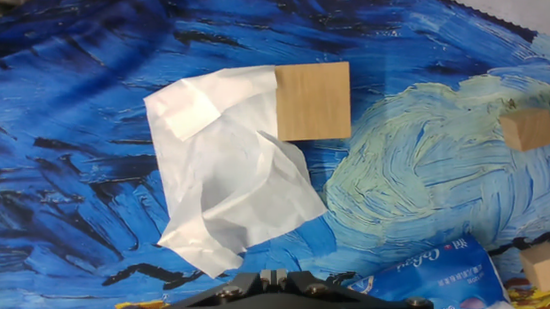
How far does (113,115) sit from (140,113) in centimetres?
2.5

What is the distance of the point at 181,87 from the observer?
40.0 centimetres

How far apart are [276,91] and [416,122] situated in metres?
0.142

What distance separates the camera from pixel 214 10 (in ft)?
1.294

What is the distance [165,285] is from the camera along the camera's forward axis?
447 mm

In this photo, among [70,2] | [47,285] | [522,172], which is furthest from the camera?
[47,285]

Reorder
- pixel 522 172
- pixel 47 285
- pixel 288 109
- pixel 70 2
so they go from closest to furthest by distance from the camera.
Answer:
pixel 288 109, pixel 70 2, pixel 522 172, pixel 47 285

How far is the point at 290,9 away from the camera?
1.292 ft

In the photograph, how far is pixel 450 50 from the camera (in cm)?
39.9

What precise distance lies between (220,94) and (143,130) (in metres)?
0.110

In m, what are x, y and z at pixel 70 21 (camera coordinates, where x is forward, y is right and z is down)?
(0.391, -0.175, -0.114)

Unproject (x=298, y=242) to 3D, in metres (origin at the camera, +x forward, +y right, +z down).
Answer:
(0.437, 0.023, 0.085)

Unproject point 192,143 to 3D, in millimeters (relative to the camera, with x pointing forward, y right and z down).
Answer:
(417, -76, -10)

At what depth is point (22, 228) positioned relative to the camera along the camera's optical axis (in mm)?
437

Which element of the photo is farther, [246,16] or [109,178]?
[109,178]

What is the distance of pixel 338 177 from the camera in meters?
0.422

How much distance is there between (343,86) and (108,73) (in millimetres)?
210

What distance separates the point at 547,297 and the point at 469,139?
0.182 metres

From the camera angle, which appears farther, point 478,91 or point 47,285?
point 47,285

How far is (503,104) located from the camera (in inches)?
16.01

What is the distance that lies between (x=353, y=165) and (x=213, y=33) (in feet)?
0.571

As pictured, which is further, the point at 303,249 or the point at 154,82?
the point at 303,249

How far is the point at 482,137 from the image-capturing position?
413 mm
